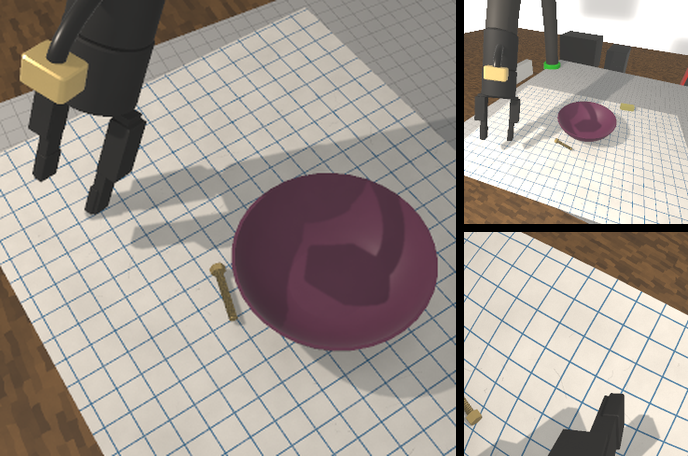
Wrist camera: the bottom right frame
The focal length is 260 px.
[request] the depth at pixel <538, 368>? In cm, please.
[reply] About 21.1 centimeters.
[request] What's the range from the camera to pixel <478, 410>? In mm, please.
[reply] It's about 210 millimeters away.
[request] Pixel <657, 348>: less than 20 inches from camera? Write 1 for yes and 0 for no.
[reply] 1
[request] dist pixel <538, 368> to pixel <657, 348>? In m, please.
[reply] It's about 0.098 meters.
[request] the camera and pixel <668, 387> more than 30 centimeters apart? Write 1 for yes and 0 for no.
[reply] 0
